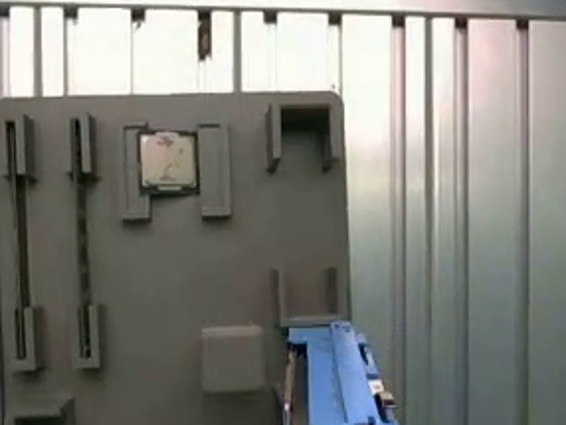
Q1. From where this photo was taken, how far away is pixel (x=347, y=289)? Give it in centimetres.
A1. 46.1 cm.

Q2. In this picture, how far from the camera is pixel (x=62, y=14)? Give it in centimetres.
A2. 48.2 cm.

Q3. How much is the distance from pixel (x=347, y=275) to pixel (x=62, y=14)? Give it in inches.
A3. 9.0 in.

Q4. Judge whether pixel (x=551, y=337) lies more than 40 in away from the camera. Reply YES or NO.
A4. NO.

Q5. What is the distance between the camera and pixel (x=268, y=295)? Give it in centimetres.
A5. 46.5 cm.

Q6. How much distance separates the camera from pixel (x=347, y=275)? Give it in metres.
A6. 0.470 m.

